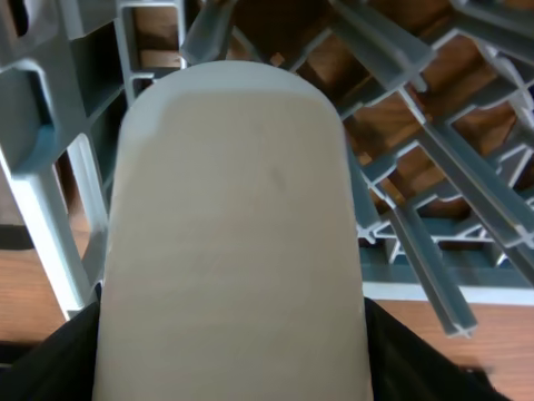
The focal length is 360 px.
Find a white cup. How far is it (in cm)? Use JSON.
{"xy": [233, 223], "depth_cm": 7.7}
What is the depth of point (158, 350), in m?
0.070
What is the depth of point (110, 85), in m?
0.164
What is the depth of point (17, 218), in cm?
24.8
